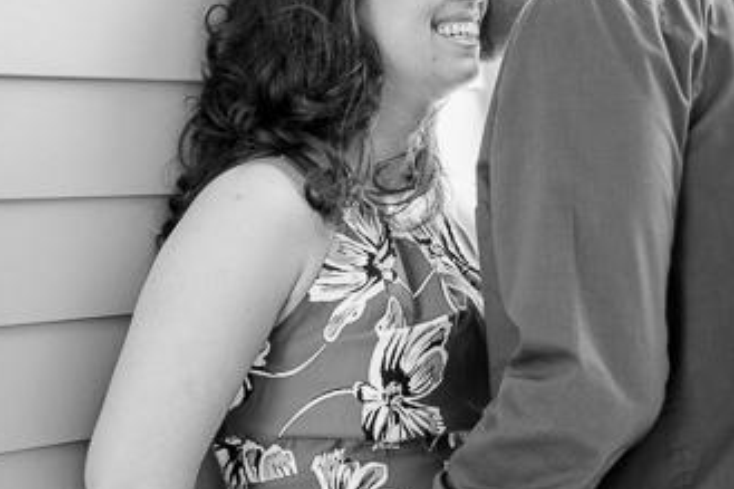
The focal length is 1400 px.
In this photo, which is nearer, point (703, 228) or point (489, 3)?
point (703, 228)

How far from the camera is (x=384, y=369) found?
166 centimetres

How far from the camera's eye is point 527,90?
149cm

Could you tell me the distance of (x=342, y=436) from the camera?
1.65m

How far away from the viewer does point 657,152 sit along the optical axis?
1447 mm

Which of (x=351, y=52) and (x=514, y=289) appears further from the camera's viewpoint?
(x=351, y=52)

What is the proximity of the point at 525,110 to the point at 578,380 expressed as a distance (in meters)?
0.29

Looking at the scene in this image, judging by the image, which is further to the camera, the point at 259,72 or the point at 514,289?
the point at 259,72

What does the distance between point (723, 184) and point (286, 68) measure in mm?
566

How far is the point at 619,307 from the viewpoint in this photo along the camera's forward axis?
1424 millimetres

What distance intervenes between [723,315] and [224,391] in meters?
0.55

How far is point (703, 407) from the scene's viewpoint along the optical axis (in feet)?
4.86

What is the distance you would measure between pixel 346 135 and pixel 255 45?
17 centimetres

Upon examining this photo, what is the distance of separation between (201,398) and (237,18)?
0.54 metres

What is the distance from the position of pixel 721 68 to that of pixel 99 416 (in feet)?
2.64

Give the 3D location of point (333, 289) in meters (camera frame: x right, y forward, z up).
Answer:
(-0.04, 1.67, -0.05)

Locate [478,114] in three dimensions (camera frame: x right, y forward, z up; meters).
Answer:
(0.17, 2.25, 0.20)

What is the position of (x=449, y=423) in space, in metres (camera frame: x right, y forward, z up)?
(0.10, 1.72, -0.22)

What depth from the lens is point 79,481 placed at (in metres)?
1.68

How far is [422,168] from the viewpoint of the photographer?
190 centimetres

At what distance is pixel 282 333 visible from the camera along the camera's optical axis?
65.5 inches
